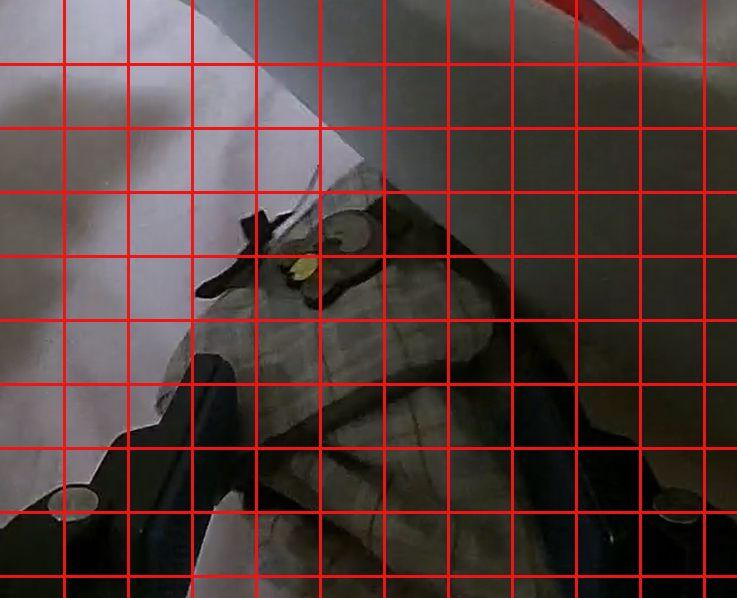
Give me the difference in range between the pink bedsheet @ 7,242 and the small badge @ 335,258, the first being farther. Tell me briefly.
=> That's about 7.6 centimetres.
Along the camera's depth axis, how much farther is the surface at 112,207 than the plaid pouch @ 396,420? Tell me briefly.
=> By about 9.5 centimetres.
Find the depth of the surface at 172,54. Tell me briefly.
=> About 25.2 centimetres from the camera.
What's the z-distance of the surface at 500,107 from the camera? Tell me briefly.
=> Estimated at 8.1 centimetres.
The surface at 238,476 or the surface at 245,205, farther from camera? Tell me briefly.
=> I think the surface at 245,205.
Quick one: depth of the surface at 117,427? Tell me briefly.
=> 16.4 centimetres from the camera.
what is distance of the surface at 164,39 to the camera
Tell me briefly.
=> The camera is 26.0 centimetres from the surface at 164,39.
